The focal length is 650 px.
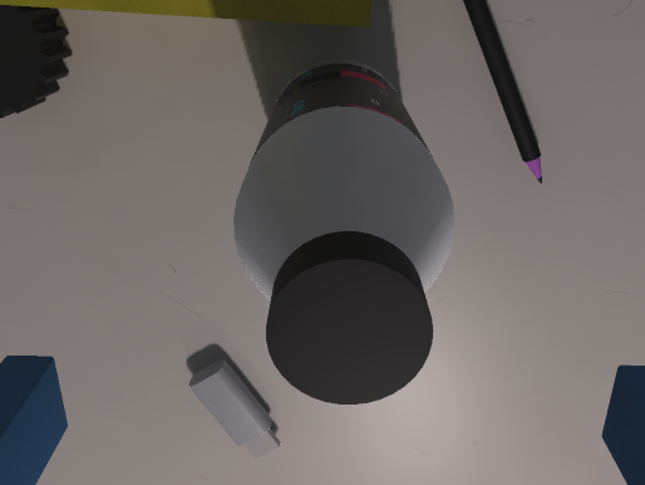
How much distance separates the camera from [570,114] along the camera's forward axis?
270 millimetres

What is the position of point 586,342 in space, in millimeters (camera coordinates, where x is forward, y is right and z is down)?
(312, 127, 48)

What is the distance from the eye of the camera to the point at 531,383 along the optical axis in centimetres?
32.1

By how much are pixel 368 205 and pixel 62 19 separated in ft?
0.613

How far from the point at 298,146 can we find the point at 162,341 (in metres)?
0.193

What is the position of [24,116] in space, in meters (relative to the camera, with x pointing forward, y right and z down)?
(0.273, -0.126, -0.053)

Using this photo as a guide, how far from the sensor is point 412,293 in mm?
113

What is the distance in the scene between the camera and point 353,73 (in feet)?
0.742

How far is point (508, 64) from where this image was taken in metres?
0.258

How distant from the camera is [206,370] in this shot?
1.038 ft

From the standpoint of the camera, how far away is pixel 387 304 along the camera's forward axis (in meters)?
0.114

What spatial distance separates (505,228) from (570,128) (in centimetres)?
5.0

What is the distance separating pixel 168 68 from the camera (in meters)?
0.265
